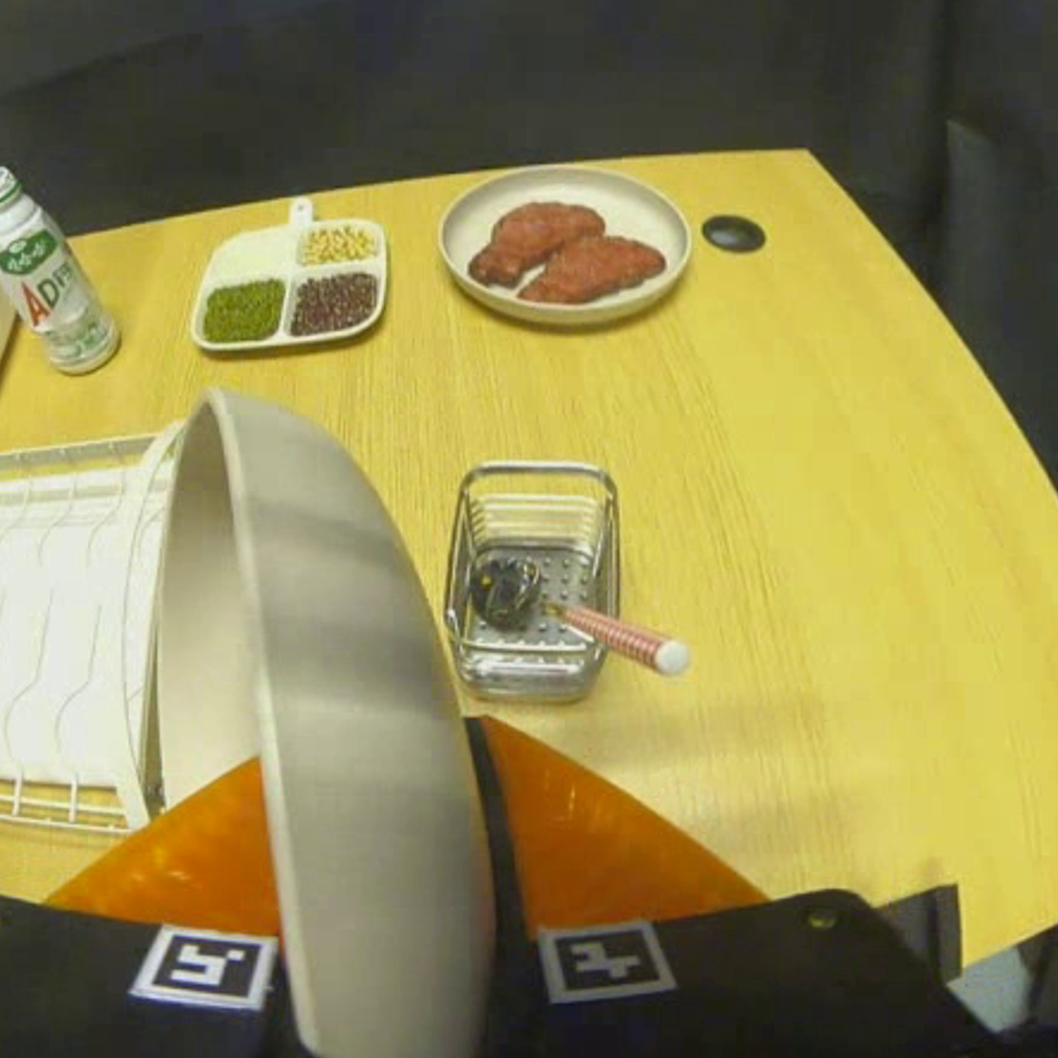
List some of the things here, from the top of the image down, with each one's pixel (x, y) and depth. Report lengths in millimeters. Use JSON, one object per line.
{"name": "white plate", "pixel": [632, 208], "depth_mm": 634}
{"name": "fried chicken piece", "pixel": [527, 234], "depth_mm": 619}
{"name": "white divided dish", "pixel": [277, 253], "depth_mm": 656}
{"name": "fried chicken piece", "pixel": [587, 270], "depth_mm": 580}

